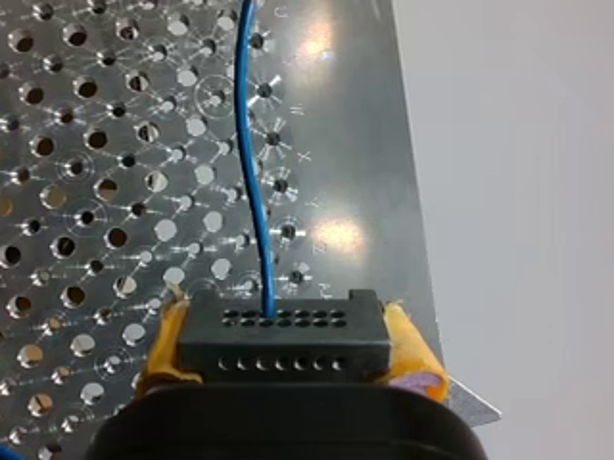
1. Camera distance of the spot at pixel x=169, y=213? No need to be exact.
approx. 9 inches
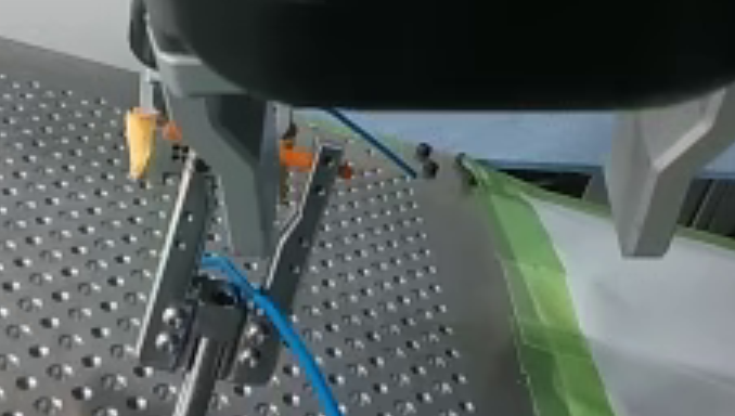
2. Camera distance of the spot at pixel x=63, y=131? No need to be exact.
approx. 22 inches
